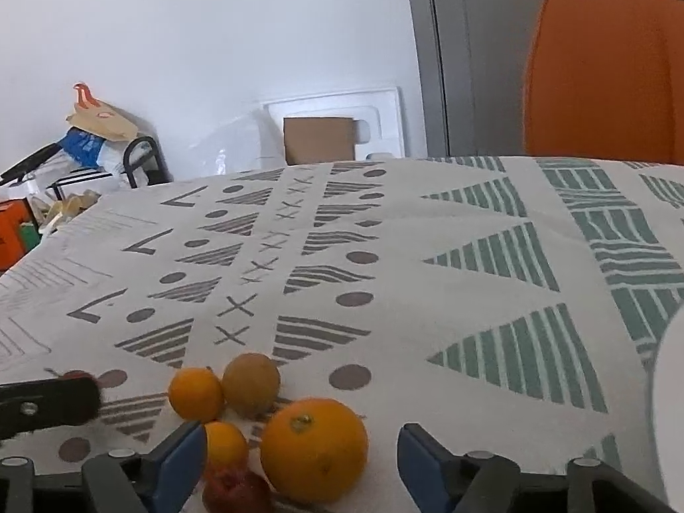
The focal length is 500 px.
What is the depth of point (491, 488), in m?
0.079
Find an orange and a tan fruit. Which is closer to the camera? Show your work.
Orange: pixel (313, 447), depth ≈ 16.3 cm
Tan fruit: pixel (251, 381), depth ≈ 20.8 cm
Comparison: 16.3 < 20.8
Closer: orange
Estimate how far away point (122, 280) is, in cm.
33.7
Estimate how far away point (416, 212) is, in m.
0.328
